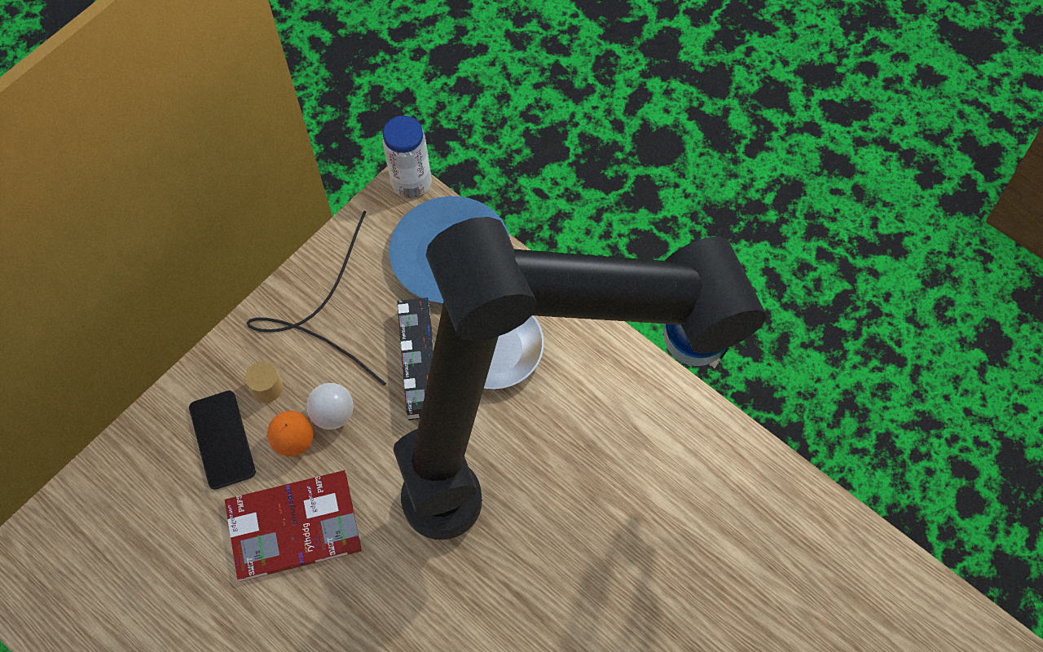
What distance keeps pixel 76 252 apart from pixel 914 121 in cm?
184.2

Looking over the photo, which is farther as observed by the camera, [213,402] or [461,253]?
[213,402]

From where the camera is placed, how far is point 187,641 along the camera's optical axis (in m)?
1.834

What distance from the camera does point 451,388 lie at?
150.2 centimetres

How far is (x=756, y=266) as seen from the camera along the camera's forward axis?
282.9 cm

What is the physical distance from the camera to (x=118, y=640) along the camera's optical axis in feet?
6.027

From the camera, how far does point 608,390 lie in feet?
6.507

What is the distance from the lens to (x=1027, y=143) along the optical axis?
2.948m

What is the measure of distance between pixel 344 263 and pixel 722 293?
0.849 meters

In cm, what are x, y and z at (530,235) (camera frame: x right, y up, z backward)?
(2.0, 19.6, -287.2)

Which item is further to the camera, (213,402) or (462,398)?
(213,402)

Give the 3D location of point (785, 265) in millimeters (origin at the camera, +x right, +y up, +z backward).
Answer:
(565, 130, -2828)

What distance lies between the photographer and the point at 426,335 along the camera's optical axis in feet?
6.519

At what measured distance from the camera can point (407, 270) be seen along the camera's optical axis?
2.065 metres

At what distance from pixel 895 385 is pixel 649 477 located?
3.205ft

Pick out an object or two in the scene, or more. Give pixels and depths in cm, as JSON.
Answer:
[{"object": "phone", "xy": [222, 440], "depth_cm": 195.3}, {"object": "box", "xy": [415, 351], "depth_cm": 197.6}]

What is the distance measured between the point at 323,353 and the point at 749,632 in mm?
750

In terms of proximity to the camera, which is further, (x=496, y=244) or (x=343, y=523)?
(x=343, y=523)
